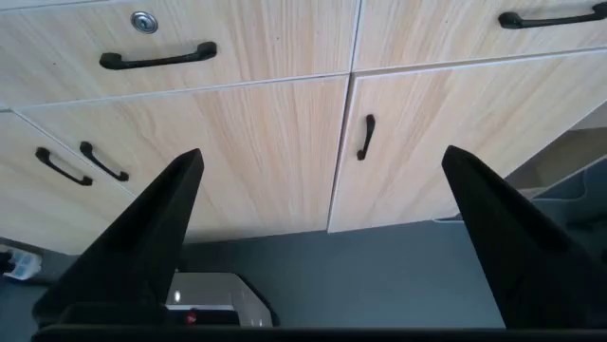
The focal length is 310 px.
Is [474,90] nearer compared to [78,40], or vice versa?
[78,40]

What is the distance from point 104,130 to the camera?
0.48 m

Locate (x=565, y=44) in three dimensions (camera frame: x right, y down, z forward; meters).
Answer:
(0.371, -0.175, 0.423)

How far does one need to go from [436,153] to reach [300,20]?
47.2 cm

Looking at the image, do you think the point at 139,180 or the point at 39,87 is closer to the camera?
the point at 39,87

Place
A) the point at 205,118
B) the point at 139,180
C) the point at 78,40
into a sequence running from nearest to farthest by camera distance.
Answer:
the point at 78,40 < the point at 205,118 < the point at 139,180

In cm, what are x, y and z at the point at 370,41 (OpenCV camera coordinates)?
(8.8, -15.8, 37.8)

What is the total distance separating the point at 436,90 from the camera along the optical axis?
1.586ft

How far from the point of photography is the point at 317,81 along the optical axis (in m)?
0.43

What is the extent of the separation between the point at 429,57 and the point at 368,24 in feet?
0.38

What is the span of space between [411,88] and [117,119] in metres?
0.44

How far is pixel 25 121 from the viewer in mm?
436

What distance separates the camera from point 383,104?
0.50 m

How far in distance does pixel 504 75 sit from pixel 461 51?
0.11 meters

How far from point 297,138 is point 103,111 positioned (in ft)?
0.98

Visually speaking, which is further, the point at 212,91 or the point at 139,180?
the point at 139,180

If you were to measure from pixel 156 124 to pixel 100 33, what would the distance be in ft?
0.56

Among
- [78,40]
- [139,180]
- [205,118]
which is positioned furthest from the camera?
[139,180]

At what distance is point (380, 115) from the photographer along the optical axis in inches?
20.62

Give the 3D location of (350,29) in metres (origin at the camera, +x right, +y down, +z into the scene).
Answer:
(0.060, -0.164, 0.360)

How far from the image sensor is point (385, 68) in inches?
16.70

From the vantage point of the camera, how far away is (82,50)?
13.39 inches

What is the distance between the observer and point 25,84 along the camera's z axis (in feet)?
1.23
